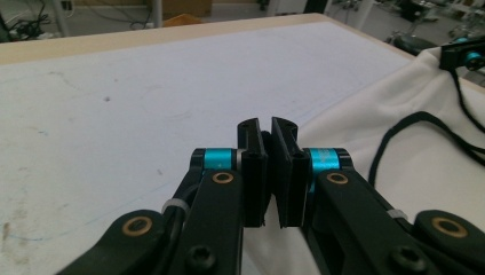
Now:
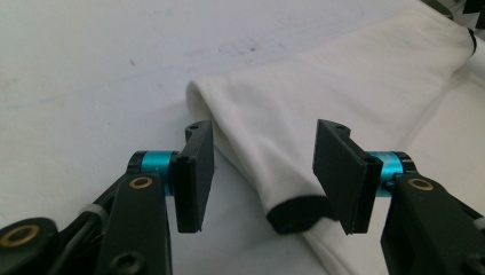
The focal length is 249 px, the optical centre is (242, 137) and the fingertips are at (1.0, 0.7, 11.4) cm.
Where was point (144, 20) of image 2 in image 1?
[167, 125]
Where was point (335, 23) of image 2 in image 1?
[336, 98]
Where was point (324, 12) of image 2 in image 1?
[324, 88]
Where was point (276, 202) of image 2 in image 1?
out of view
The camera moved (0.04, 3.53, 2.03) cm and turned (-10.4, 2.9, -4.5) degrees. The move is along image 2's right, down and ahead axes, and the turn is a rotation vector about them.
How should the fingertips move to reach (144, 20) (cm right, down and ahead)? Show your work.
In image 1: (167, 125)
Lens distortion: small
Without the rotation = (167, 125) rotated by (10.4, -2.9, 4.5) degrees = (154, 71)
Shift in y = 71 - 20 = 51 px
Pixels from centre = 71 - 137 = -66 px
Depth = (focal length * move down - pixels from centre * move ahead) / shift = (249 * 3.53 - (-66) * 2.03) / 51 = (878.97 - (-133.98)) / 51 = 1012.95 / 51 = 19.9 cm
Right of the camera = (x - centre x) * depth / focal length = (144 - 242) * 19.9 / 249 = -7.8 cm
Down from the camera = (y - centre y) * depth / focal length = (20 - 137) * 19.9 / 249 = -9.4 cm
From the fingertips = (right, down, depth) - fingertips = (-7.8, -9.4, 19.9) - (1.0, 0.7, 11.4) = (-8.8, -10.1, 8.5) cm
Between the fingers? no
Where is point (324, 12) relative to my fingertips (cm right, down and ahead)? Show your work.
In image 1: (324, 88)
Lens distortion: small
Without the rotation = (324, 88) rotated by (10.4, -2.9, 4.5) degrees = (320, 47)
Shift in y = 47 - 12 = 35 px
Pixels from centre = 47 - 137 = -90 px
Depth = (focal length * move down - pixels from centre * move ahead) / shift = (249 * 3.53 - (-90) * 2.03) / 35 = (878.97 - (-182.7)) / 35 = 1061.67 / 35 = 30.3 cm
Right of the camera ~ 10.0 cm
Down from the camera ~ -15.4 cm
From the fingertips = (right, down, depth) - fingertips = (10.0, -15.4, 30.3) - (1.0, 0.7, 11.4) = (9.0, -16.1, 18.9) cm
Between the fingers? no
